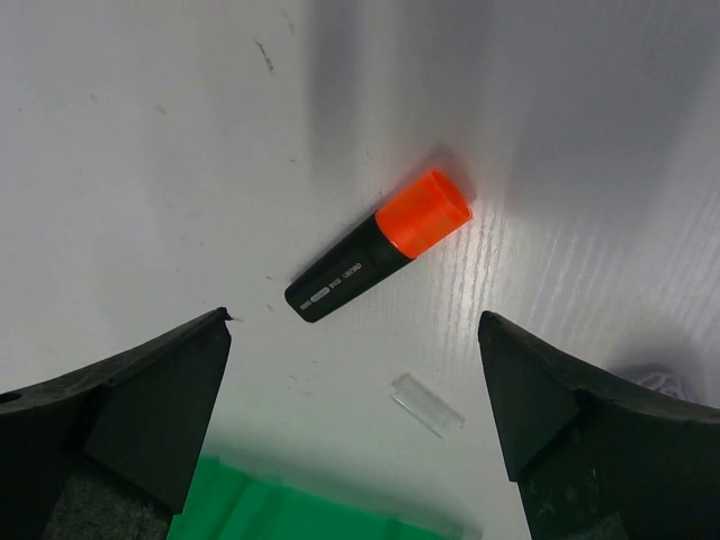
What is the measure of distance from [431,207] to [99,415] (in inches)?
5.26

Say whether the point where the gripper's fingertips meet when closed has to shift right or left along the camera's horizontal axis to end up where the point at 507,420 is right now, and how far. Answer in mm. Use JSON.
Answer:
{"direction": "right", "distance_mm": 43}

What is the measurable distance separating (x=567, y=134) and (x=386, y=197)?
0.08 metres

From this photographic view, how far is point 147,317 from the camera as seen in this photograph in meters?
0.29

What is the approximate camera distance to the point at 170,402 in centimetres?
10.6

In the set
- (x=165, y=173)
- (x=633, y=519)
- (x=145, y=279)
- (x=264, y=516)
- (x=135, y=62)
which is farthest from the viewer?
(x=264, y=516)

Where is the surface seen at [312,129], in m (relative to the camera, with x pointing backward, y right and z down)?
(-0.195, -0.026, -0.060)

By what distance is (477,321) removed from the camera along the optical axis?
21.3 centimetres

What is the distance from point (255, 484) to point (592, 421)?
316 mm

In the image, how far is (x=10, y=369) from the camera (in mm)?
375

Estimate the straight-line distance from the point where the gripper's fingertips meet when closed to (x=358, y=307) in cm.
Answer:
8.3

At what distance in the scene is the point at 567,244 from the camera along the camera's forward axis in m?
0.18

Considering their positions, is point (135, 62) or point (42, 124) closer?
point (135, 62)

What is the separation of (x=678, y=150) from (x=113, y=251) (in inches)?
11.55

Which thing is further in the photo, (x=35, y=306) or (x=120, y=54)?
(x=35, y=306)

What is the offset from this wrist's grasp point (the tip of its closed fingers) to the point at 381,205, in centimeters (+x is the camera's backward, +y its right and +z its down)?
(-5.2, 1.1, -4.7)

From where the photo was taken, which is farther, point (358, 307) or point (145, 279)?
point (145, 279)

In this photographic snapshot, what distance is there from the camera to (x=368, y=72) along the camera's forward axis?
0.578ft

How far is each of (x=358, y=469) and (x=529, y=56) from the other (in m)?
0.26

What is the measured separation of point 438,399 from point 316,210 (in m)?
0.12

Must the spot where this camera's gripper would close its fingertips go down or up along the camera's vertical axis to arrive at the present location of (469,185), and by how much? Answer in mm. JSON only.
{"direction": "up", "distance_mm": 53}

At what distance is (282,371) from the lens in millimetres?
273

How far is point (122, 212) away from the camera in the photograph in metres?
0.25

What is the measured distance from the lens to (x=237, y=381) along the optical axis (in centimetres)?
29.1

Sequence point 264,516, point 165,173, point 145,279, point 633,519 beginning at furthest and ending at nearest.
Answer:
point 264,516
point 145,279
point 165,173
point 633,519

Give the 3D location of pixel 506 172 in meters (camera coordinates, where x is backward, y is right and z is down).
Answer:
(-0.178, 0.055, -0.038)

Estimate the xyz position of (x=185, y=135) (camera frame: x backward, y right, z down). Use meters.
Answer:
(-0.216, -0.091, -0.065)
